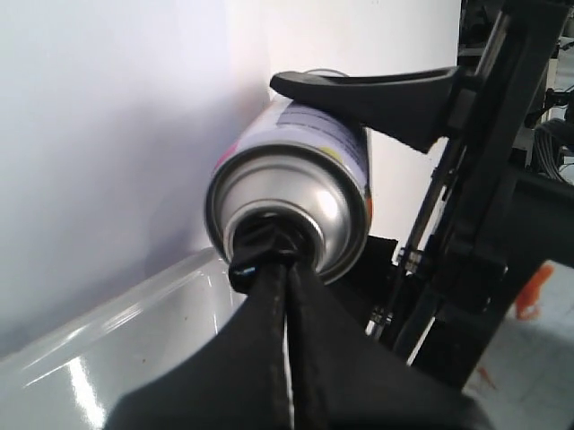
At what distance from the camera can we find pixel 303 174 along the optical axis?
0.14 m

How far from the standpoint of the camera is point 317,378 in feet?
0.21

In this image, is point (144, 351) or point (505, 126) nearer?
point (505, 126)

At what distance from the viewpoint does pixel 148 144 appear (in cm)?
20.3

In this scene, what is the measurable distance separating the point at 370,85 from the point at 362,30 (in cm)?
23.6

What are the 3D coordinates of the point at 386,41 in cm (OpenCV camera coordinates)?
(9.7, -14.8, 42.8)

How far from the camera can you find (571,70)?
2.70 meters

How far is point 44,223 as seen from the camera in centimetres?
16.8

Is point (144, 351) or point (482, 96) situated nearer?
point (482, 96)

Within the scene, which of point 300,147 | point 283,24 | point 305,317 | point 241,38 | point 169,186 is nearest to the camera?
point 305,317

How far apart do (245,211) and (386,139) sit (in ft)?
1.15

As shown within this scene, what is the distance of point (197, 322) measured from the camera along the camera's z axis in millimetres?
245

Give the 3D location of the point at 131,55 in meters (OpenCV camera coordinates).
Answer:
(-0.066, -0.060, 0.190)

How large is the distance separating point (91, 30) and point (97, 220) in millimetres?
76

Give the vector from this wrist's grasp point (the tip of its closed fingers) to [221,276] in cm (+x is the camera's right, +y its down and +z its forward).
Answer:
(-3.8, 1.5, 13.4)

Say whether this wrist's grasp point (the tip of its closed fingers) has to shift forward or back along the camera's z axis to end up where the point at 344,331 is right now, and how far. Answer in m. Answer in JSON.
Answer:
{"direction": "back", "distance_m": 0.038}

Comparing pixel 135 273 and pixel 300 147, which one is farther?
pixel 135 273

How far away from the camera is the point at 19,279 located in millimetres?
162

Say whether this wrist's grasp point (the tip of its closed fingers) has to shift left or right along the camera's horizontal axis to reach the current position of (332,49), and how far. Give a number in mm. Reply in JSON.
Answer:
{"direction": "right", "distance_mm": 34}

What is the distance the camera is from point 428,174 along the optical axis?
626mm

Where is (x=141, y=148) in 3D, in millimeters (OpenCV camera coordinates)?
(-65, -21, 200)

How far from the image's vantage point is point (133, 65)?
0.19 meters

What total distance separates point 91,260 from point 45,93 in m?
0.07

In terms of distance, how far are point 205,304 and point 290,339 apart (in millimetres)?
155

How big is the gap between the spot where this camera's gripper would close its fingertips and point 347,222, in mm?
39

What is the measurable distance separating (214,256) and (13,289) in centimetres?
10.1

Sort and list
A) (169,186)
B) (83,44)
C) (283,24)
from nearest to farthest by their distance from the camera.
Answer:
1. (83,44)
2. (169,186)
3. (283,24)
